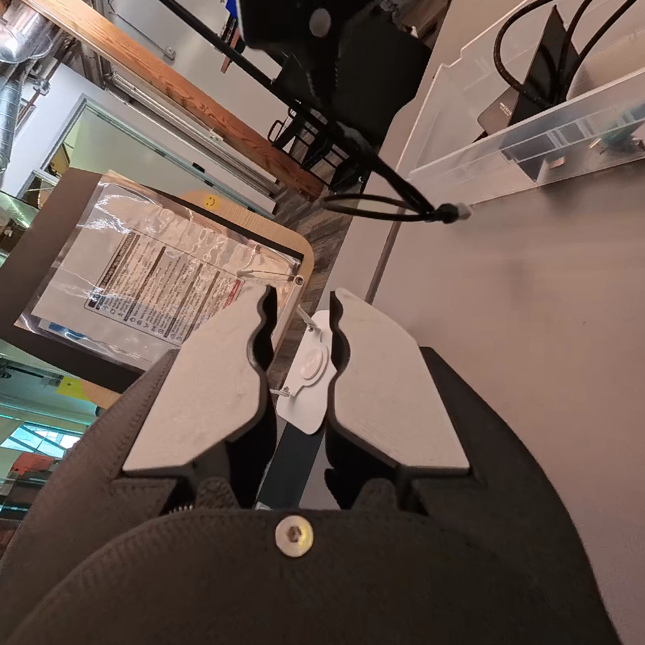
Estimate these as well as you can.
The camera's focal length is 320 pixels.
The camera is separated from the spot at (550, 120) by 0.294 metres.
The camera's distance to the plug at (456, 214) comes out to 0.273 metres.
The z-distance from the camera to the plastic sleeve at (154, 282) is 0.438 metres.
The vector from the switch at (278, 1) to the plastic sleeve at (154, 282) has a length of 0.355 metres.
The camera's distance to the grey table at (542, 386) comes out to 0.300 metres.
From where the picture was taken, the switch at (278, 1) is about 0.191 metres away.
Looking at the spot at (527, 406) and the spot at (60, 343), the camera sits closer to the spot at (527, 406).
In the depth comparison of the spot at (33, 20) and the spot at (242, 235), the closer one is the spot at (242, 235).
